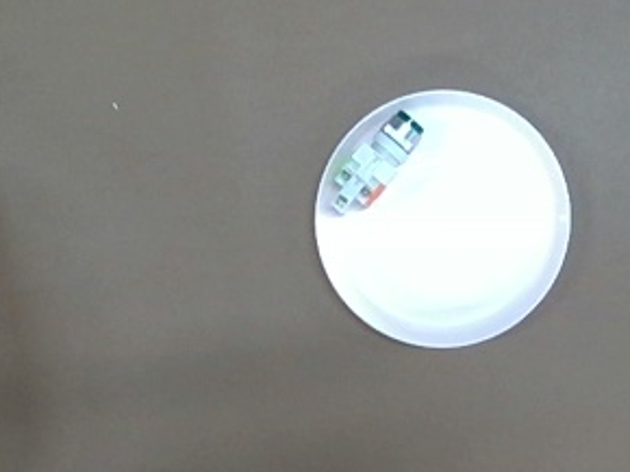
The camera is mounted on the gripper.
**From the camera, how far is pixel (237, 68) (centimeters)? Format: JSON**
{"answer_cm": 64.4}

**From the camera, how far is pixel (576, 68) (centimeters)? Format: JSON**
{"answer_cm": 60.9}

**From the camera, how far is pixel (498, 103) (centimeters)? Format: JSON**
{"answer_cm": 60.5}

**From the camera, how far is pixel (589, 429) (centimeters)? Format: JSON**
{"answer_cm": 61.3}

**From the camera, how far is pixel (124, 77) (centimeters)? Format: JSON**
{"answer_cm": 65.6}

